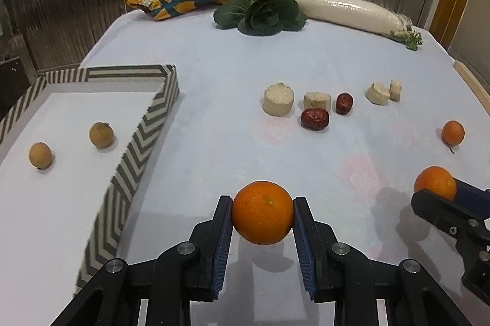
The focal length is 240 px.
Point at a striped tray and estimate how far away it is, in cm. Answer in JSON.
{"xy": [99, 254], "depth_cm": 11.2}
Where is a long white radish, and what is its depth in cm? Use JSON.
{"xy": [337, 8], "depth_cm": 42.2}
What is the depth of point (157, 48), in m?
0.33
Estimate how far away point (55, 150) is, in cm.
18.5
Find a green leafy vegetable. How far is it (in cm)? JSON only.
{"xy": [272, 14], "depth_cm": 39.0}
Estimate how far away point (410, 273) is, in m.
0.06
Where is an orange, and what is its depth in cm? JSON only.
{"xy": [263, 212], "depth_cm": 10.4}
